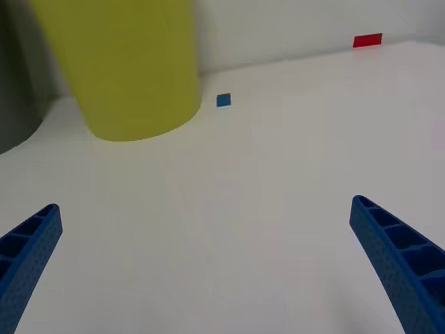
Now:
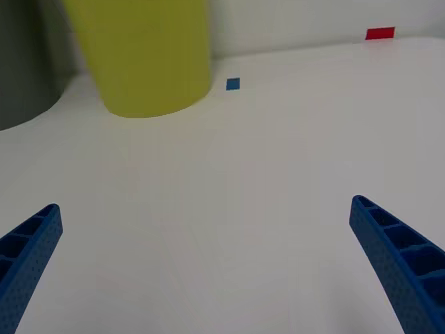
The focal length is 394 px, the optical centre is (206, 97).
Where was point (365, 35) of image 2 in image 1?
[353, 43]
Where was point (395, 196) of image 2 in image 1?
[407, 213]
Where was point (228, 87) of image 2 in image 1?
[219, 103]
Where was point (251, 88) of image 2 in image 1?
[243, 103]
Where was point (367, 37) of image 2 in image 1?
[354, 45]
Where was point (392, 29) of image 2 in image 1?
[380, 35]
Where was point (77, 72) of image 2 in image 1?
[59, 95]
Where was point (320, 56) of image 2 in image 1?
[311, 66]
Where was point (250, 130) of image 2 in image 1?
[246, 148]
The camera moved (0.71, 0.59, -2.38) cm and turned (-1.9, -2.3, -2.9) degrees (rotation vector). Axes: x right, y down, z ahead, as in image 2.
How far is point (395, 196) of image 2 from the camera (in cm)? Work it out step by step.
In image 1: (407, 213)
Lens distortion: small
With the camera's turn undone = (407, 213) rotated by (1.9, 2.3, 2.9) degrees = (419, 212)
Parallax in x = 419 - 395 = 24 px
Pixels from centre = 419 - 206 = 213 px
Depth = (focal length × move right - pixels from centre × move ahead) / parallax = (394 × 0.71 - 213 × (-2.38)) / 24 = (279.74 - (-506.94)) / 24 = 786.68 / 24 = 32.8 cm
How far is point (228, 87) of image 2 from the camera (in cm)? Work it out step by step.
In image 1: (219, 103)
Lens distortion: small
With the camera's turn undone = (219, 103) rotated by (1.9, 2.3, 2.9) degrees = (235, 91)
Parallax in x = 235 - 228 = 7 px, too small to triangulate
Estimated depth ≈ 55.1 cm
